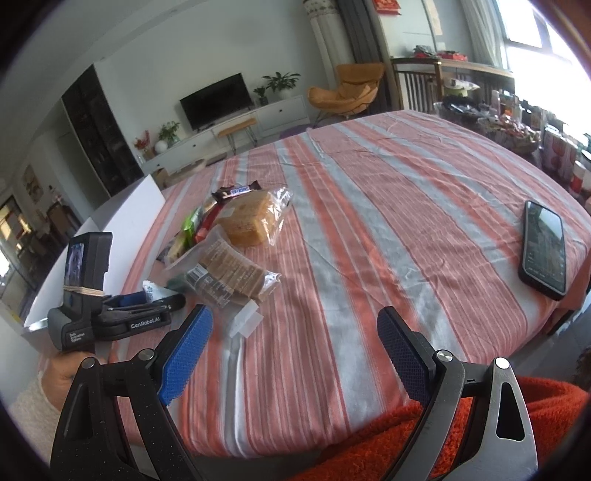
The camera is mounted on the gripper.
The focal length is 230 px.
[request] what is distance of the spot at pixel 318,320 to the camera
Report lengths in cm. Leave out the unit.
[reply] 20.5
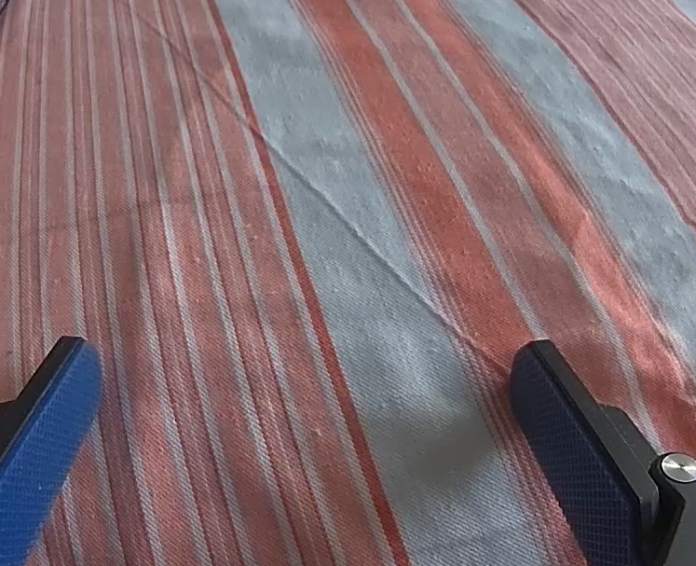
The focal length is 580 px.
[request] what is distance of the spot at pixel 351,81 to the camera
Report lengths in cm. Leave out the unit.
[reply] 16.4
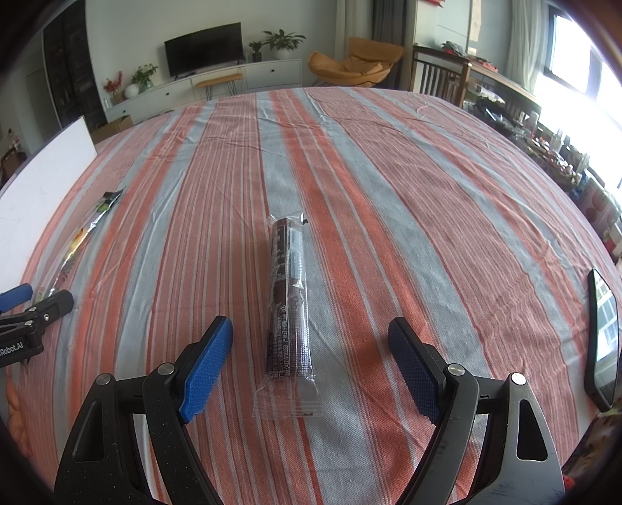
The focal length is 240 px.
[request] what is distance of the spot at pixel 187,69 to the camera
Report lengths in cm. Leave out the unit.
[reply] 179.7
